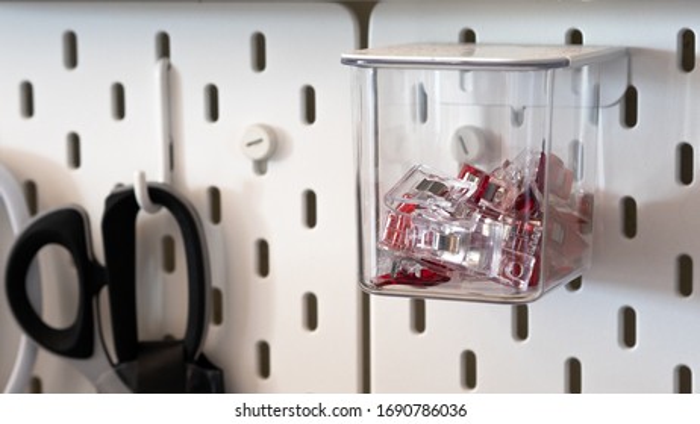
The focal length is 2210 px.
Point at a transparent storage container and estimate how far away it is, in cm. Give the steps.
Pixel: (481, 165)
Endpoints: (384, 293), (565, 47)
Size in pixels = √((565 - 384)² + (293 - 47)²) = 305 px
Real size ≈ 11.3 cm
Depth = focal length × real size / size in pixels = 2210 × 11.3 / 305 = 81.9 cm
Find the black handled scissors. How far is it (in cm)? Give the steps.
Pixel: (121, 297)
Endpoints: (50, 211), (191, 391)
Size in pixels = √((191 - 50)² + (391 - 211)²) = 229 px
Real size ≈ 9.7 cm
Depth = focal length × real size / size in pixels = 2210 × 9.7 / 229 = 93.6 cm
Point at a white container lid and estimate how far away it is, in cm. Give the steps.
Pixel: (481, 55)
Endpoints: (341, 58), (623, 55)
Size in pixels = √((623 - 341)² + (58 - 55)²) = 282 px
Real size ≈ 10.2 cm
Depth = focal length × real size / size in pixels = 2210 × 10.2 / 282 = 79.9 cm
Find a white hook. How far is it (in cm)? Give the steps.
Pixel: (162, 138)
Endpoints: (149, 212), (168, 59)
Size in pixels = √((168 - 149)² + (212 - 59)²) = 154 px
Real size ≈ 6.5 cm
Depth = focal length × real size / size in pixels = 2210 × 6.5 / 154 = 93.3 cm
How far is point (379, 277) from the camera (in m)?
0.82
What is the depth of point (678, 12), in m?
0.83
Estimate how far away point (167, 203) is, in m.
0.93
